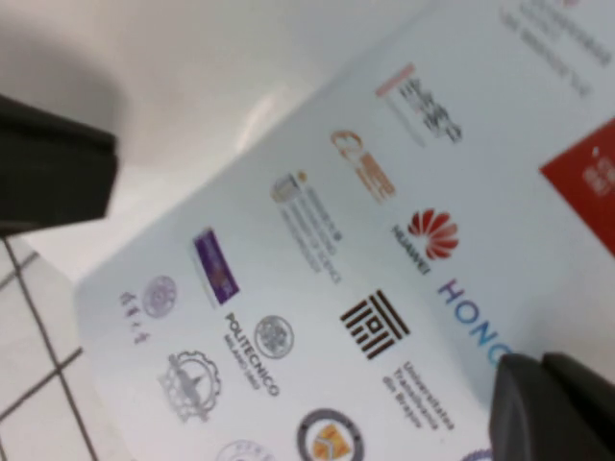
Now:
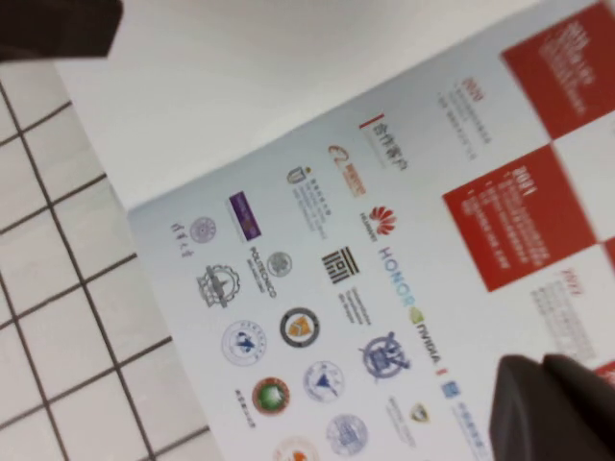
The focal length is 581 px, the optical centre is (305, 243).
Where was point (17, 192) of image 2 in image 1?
out of view
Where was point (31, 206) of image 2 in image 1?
out of view
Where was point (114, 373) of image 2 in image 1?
out of view
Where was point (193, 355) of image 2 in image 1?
out of view
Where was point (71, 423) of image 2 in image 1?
out of view
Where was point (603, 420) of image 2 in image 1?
on the gripper
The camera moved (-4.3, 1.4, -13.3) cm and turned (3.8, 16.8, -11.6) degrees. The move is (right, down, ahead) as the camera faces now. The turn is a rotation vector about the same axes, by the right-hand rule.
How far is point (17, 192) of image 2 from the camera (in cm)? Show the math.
Same point in image 1: out of view, so can't triangulate
Estimated depth ≈ 33.0 cm
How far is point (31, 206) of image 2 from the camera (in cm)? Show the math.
Same point in image 1: out of view, so can't triangulate
Estimated depth ≈ 32.7 cm
